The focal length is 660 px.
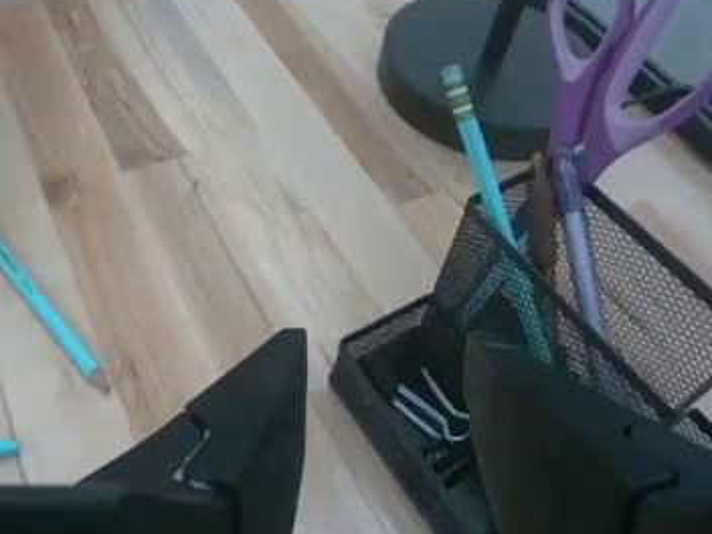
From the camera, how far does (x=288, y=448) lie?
3.36 inches

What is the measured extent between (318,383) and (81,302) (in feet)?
0.40

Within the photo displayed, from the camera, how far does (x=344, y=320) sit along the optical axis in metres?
0.33

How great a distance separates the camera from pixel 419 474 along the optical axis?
26.6 centimetres

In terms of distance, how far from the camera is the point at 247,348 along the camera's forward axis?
310 millimetres

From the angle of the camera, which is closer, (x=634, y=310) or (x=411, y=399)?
(x=634, y=310)

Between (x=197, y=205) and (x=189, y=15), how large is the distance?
0.18 metres

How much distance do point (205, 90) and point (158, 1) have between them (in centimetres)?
10.8

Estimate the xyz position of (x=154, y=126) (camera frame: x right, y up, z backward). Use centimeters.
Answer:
(-12.2, 8.5, -38.8)

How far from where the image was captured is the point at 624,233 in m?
0.26

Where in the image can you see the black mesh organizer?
(668,324)

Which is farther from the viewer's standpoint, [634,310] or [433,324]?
[433,324]

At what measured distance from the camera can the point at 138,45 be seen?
1.419ft

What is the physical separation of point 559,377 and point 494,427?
0.01 metres

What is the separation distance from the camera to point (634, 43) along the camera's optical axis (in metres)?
0.24

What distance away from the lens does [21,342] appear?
0.959 ft

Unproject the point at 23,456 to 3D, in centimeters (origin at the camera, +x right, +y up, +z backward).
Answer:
(-13.7, -7.8, -26.4)

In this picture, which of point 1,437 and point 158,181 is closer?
point 1,437
